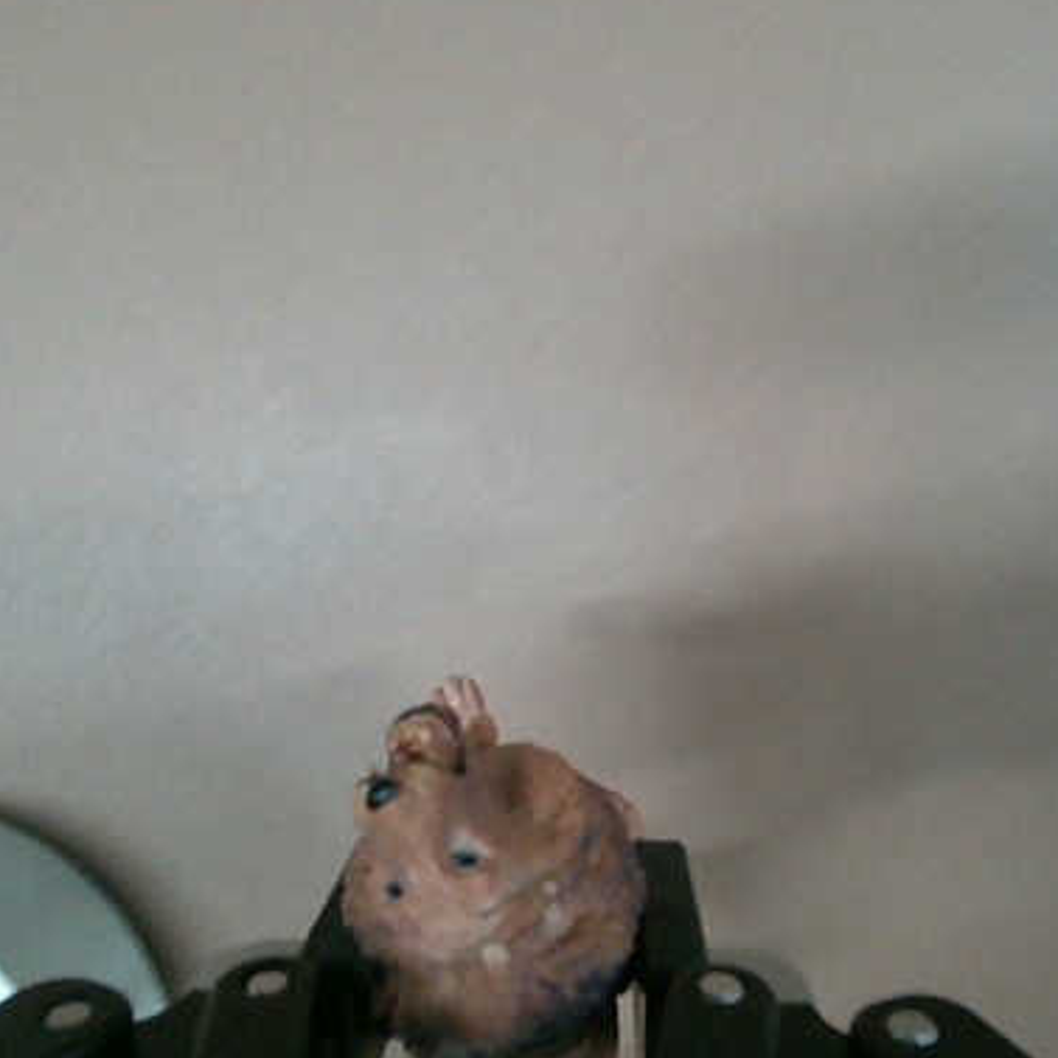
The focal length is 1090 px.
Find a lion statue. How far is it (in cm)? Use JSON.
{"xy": [486, 899], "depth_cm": 10.8}
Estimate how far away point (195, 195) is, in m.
0.23
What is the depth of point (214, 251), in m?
0.23
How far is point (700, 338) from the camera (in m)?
0.22
